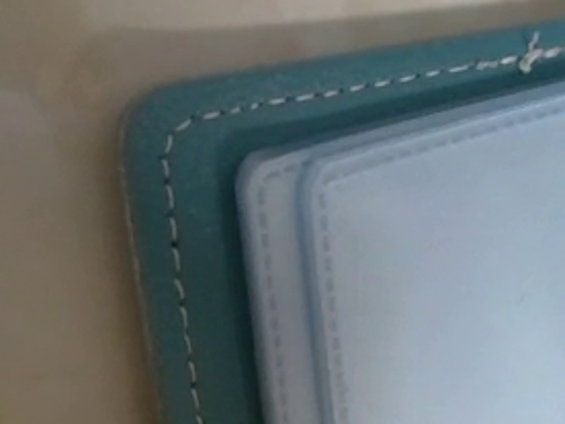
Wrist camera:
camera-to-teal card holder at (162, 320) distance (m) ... 0.078
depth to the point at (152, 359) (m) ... 0.079
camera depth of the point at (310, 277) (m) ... 0.081
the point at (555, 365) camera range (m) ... 0.096
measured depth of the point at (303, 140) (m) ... 0.080
